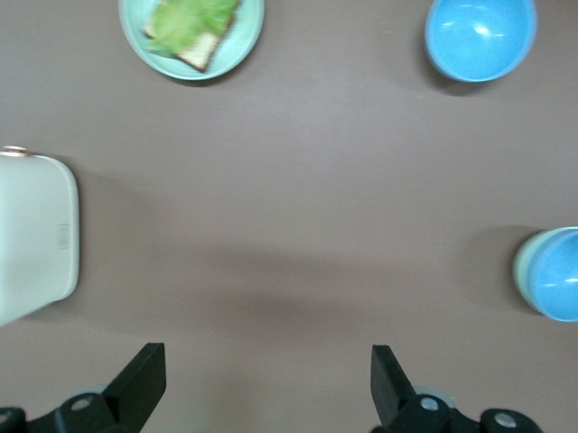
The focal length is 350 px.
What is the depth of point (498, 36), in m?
0.479
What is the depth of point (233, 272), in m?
0.562
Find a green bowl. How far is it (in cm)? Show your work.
Location: (521, 271)
Edges: (545, 231), (545, 316)
Apparent span = 316 − 231 = 85 px
Actual span ≈ 12.1 cm
Distance from the camera = focal length × actual span / apparent span = 350 × 12.1 / 85 = 49.8 cm
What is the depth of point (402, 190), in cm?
53.2
